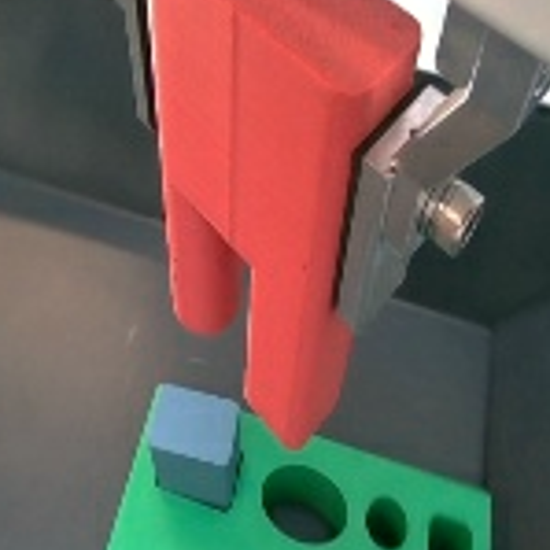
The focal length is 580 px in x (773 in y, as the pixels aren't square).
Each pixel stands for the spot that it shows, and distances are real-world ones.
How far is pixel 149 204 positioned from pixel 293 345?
40.0 centimetres

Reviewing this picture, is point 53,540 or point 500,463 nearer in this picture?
point 53,540

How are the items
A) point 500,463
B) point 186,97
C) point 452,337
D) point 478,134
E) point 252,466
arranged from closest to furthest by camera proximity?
point 478,134
point 186,97
point 252,466
point 500,463
point 452,337

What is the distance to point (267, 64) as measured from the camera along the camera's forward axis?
0.111 metres

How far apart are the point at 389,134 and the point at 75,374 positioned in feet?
1.319

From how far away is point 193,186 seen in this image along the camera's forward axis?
0.148 meters

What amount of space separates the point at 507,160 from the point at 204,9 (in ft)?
1.152

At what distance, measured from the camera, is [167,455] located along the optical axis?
333 mm

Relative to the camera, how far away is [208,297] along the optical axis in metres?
0.179

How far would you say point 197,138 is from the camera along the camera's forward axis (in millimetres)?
138

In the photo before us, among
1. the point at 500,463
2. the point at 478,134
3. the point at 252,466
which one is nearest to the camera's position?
the point at 478,134

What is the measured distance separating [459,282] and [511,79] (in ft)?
1.342

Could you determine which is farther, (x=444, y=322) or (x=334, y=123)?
(x=444, y=322)

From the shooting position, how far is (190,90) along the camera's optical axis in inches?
5.18

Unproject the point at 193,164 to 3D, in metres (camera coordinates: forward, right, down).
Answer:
(0.143, -0.020, -0.021)

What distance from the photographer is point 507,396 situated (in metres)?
0.449

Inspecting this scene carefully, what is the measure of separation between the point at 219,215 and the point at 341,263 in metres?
0.033

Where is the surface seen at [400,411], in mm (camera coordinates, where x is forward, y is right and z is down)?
(459, 98, 81)

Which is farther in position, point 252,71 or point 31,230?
point 31,230

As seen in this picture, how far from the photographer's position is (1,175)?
0.554 meters

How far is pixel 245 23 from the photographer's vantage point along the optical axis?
0.111 meters

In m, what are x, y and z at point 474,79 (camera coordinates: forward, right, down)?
(0.097, 0.032, -0.024)

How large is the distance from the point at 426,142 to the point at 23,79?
46.1 cm
